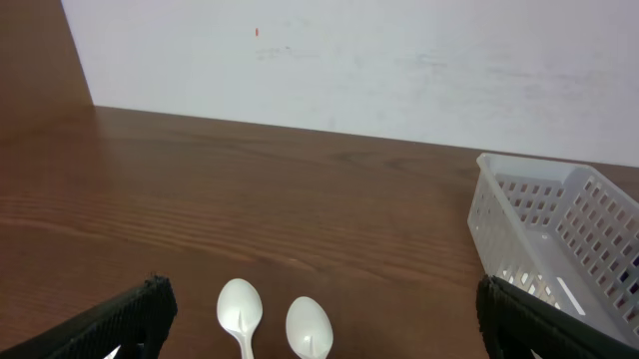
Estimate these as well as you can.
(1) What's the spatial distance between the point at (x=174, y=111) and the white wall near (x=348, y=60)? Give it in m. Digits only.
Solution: 0.368
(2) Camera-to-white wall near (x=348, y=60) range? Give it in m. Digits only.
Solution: 0.555
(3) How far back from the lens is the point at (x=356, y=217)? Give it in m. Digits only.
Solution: 0.408
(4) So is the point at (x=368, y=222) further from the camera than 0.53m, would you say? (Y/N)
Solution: N.
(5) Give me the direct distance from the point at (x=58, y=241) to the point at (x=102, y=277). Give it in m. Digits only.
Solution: 0.084
